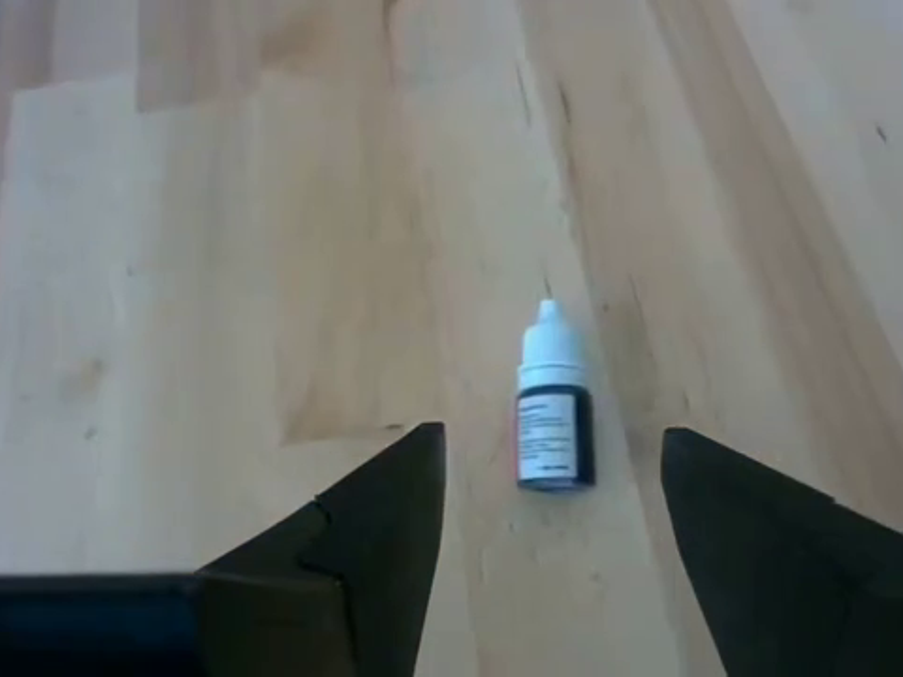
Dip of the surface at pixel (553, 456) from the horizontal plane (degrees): 12
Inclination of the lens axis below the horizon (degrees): 68
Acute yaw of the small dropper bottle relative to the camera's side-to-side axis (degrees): 88
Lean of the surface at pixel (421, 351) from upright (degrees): 90
